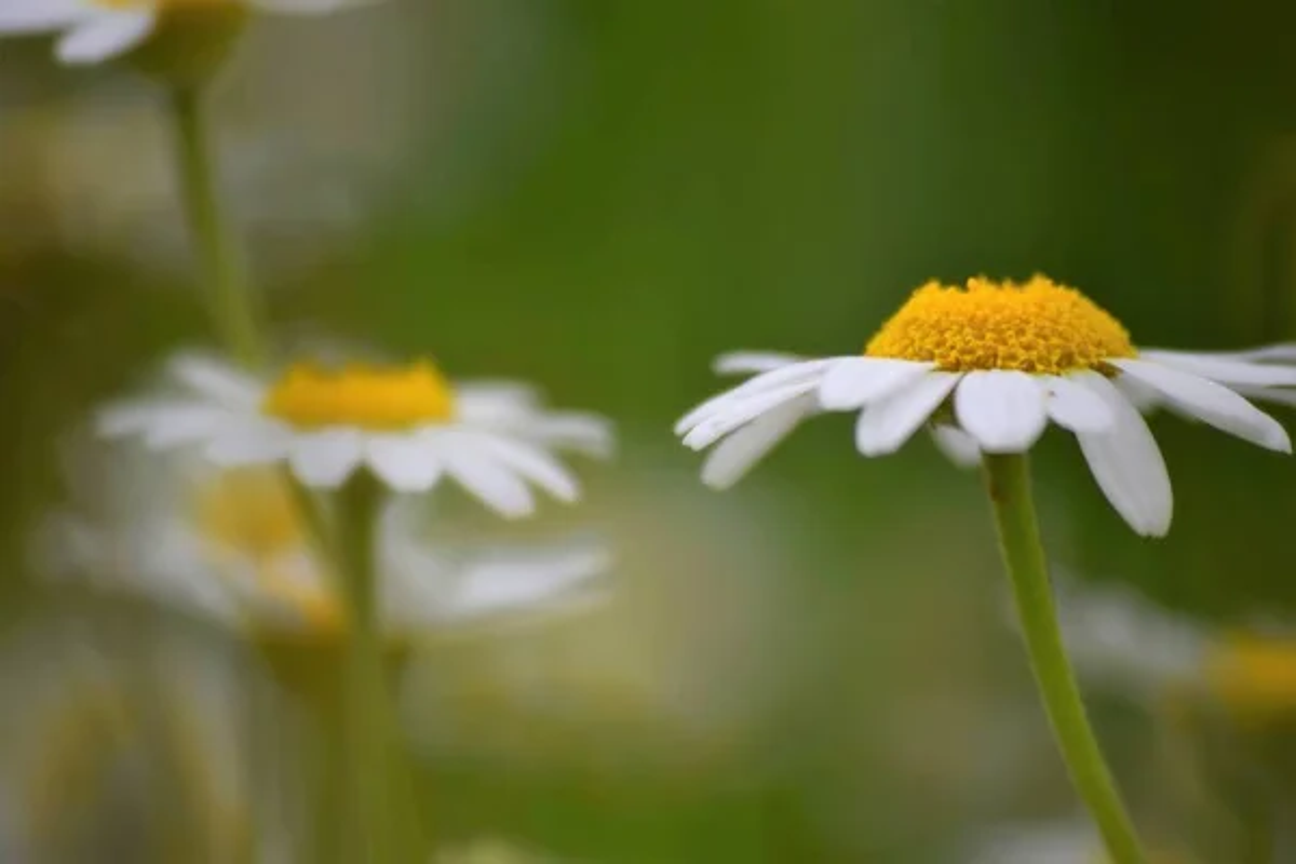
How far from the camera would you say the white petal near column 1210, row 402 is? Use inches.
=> 3.5 inches.
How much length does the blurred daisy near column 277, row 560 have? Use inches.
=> 1.2 inches.
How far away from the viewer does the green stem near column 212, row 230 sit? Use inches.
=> 4.5 inches.
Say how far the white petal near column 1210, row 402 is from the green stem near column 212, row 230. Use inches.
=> 2.0 inches.
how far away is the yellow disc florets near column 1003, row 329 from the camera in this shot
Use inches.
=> 3.7 inches.
